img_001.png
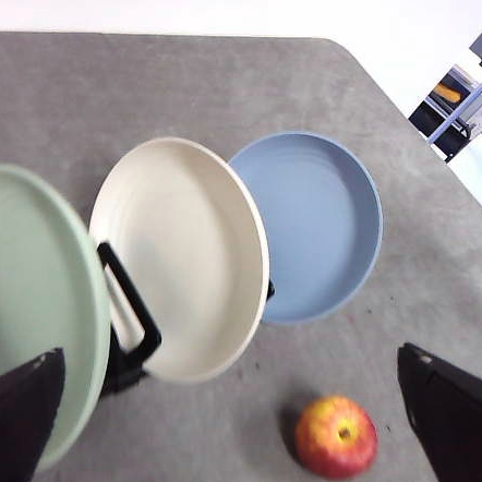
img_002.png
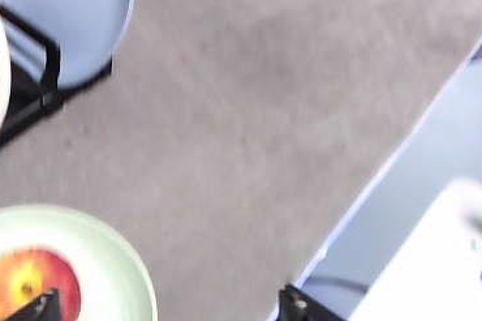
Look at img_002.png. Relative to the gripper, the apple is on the left.
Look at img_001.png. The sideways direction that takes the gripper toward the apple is right.
